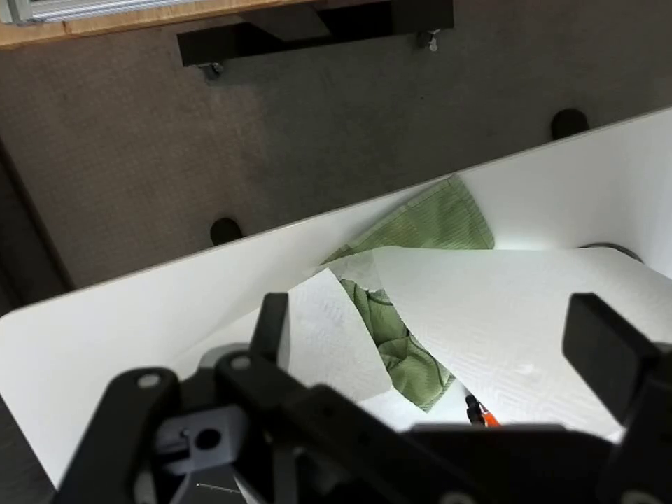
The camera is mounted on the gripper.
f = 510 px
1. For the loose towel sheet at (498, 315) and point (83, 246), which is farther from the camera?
point (83, 246)
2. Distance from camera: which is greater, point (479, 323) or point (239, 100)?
point (239, 100)
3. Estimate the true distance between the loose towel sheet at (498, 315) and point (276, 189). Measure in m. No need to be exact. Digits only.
1.0
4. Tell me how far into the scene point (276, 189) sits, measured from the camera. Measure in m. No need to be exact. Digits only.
1.4
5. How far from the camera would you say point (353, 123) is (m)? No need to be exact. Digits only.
1.4
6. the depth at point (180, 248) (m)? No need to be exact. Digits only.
1.5
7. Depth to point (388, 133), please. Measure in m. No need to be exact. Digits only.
1.4
